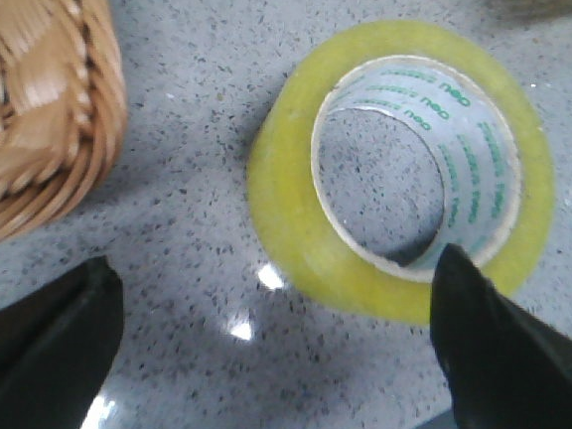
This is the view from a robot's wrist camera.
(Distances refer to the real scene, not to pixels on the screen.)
What's the straight distance from pixel <59, 251> over to pixel <425, 152>?
I'd say 6.4 inches.
Tell me the distance from the camera to pixel <541, 334>.
3.0 inches.
Find the depth of pixel <563, 278>.
About 9.2 inches.
What is the direct line distance between pixel <563, 278> and pixel <541, 334>?
That's roughly 7.2 inches.
Measure pixel <482, 366> to pixel <48, 92>, straight line.
~5.4 inches
How far off is pixel <48, 92> from whoever took this picture?
5.8 inches or so.
